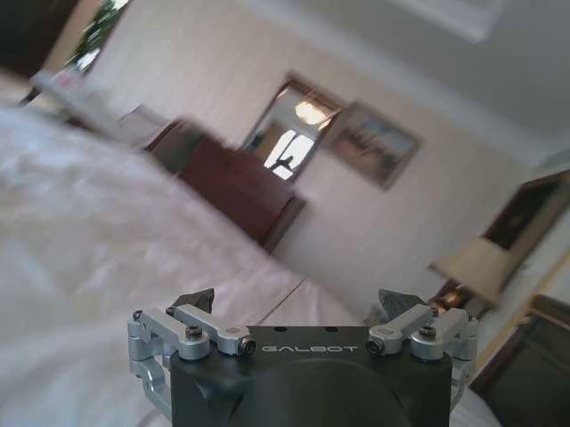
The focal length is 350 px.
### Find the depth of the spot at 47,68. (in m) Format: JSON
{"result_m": 4.739}

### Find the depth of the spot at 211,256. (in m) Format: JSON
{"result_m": 1.200}

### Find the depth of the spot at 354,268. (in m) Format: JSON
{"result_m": 3.471}

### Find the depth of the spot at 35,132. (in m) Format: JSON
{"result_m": 1.167}

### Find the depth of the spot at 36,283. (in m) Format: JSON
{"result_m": 0.560}

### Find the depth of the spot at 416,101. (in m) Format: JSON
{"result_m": 3.396}

